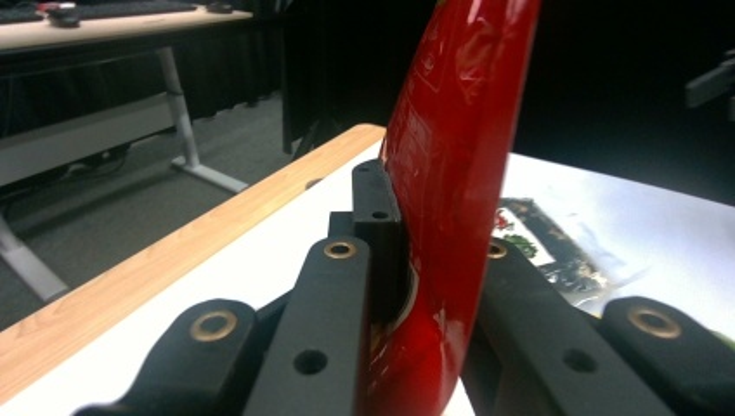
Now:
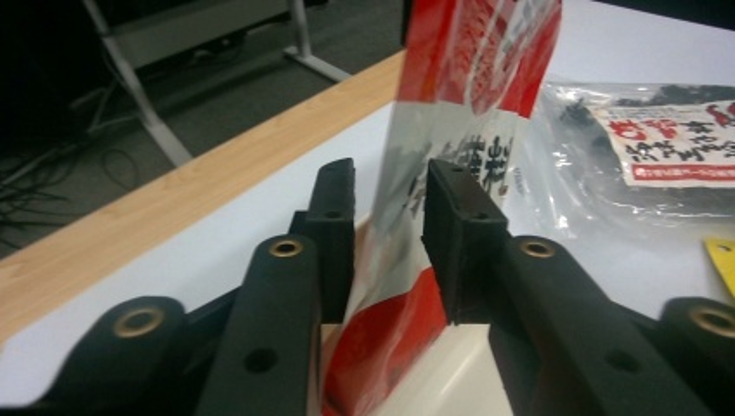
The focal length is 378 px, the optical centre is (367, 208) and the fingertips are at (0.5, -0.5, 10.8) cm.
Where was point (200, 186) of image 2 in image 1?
[60, 329]
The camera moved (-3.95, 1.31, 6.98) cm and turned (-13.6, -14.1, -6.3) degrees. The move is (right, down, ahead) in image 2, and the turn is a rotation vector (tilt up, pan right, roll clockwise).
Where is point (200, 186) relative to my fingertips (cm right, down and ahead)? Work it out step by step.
Match in image 1: (60, 329)
Lens distortion: small, but the point shifts too little to triangulate reliably
Estimated depth ≈ 32.8 cm
Right of the camera = (x - centre x) * depth / focal length = (200 - 367) * 32.8 / 378 = -14.5 cm
Down from the camera = (y - centre y) * depth / focal length = (186 - 208) * 32.8 / 378 = -1.9 cm
From the fingertips = (right, down, depth) - fingertips = (-14.5, -1.9, 32.8) - (0.5, -0.5, 10.8) = (-15.0, -1.4, 22.0) cm
Between the fingers? no
